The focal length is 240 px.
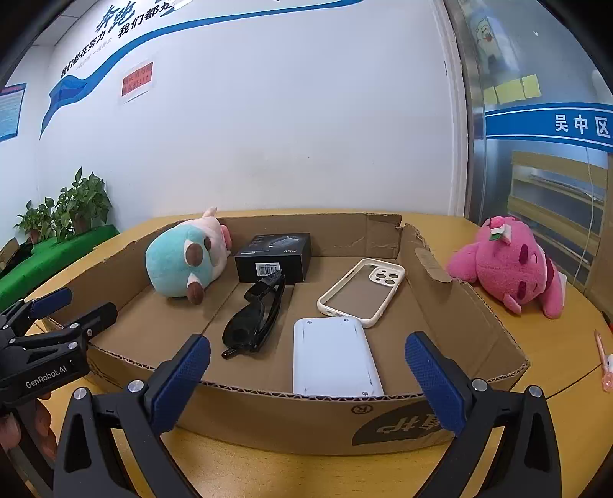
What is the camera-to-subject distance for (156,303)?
30.8 cm

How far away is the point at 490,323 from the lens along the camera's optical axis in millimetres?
130

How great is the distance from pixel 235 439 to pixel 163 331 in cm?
18.5

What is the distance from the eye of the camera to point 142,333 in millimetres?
243

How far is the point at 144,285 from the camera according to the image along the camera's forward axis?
347 millimetres

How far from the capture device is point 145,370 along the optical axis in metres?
0.10

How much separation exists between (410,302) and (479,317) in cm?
13.9

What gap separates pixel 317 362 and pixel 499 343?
0.15m

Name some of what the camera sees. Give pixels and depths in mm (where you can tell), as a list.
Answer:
- glass door (544, 172)
- black carton (274, 255): 335 mm
- pink pen (603, 360)
- pink plush (510, 264)
- shallow cardboard box (460, 326): 173 mm
- table (556, 345)

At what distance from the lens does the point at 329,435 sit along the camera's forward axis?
106 millimetres

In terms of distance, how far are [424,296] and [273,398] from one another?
0.23 meters

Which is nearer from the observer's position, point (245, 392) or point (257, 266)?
point (245, 392)

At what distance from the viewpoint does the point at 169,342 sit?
234 millimetres

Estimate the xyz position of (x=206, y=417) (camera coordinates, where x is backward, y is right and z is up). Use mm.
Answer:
(-115, -63, -98)

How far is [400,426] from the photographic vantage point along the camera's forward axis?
0.10 metres

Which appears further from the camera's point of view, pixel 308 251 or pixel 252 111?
pixel 252 111

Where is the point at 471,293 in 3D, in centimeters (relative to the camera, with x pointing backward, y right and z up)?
(-16.1, 13.8, -2.7)

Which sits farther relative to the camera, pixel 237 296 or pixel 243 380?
pixel 237 296
